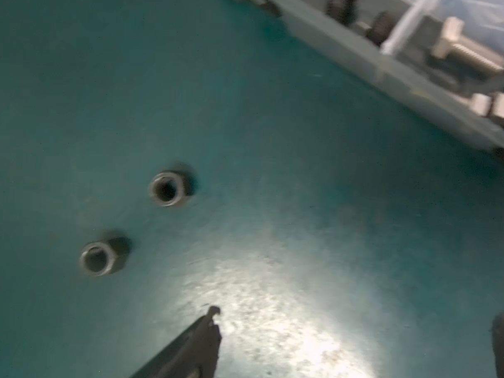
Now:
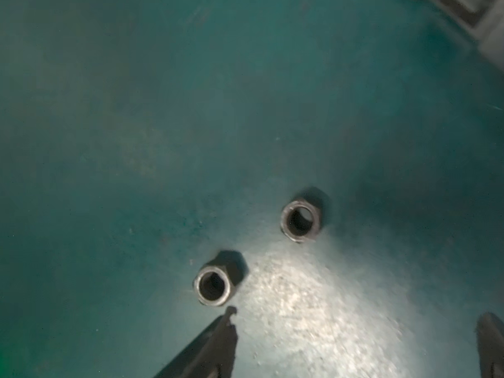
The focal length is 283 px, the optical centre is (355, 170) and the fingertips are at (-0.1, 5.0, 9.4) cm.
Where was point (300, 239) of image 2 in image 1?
[168, 203]
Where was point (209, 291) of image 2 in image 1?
[94, 264]
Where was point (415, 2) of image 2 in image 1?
[241, 5]
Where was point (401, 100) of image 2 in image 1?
[243, 81]
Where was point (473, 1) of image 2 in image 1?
out of view
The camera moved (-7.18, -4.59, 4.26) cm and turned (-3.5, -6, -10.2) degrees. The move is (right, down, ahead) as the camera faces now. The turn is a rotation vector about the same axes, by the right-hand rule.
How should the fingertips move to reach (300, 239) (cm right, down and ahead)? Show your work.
In image 1: (168, 203)
Lens distortion: small
Without the rotation = (168, 203) rotated by (3.5, 6, 10.2) degrees = (207, 155)
Shift in x = 207 − 300 = -93 px
Pixels from centre = 207 − 355 = -148 px
Depth = (focal length × move right − pixels from centre × move ahead) / shift = (283 × (-7.18) − (-148) × 4.26) / (-93) = (-2031.94 − (-630.48)) / (-93) = -1401.46 / (-93) = 15.1 cm
Right of the camera ≈ -3.0 cm
Down from the camera ≈ 3.5 cm
From the fingertips = (right, down, depth) − fingertips = (-3.0, 3.5, 15.1) − (-0.1, 5.0, 9.4) = (-2.9, -1.5, 5.7) cm
If I closed now, would that point be between the fingertips? no
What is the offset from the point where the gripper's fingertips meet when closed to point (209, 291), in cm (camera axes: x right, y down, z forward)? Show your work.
In image 1: (94, 264)
Lens distortion: small
Without the rotation = (94, 264) rotated by (3.5, 6, 10.2) degrees = (137, 198)
Shift in y = 198 − 291 = -93 px
Pixels from centre = 198 − 170 = 28 px
Depth = (focal length × move down − pixels from centre × move ahead) / shift = (283 × (-4.59) − 28 × 4.26) / (-93) = (-1298.97 − 119.28) / (-93) = -1418.25 / (-93) = 15.2 cm
Right of the camera ≈ -7.8 cm
Down from the camera ≈ 6.2 cm
From the fingertips = (right, down, depth) − fingertips = (-7.8, 6.2, 15.2) − (-0.1, 5.0, 9.4) = (-7.7, 1.2, 5.8) cm
If I closed now, would that point be between the fingertips? no
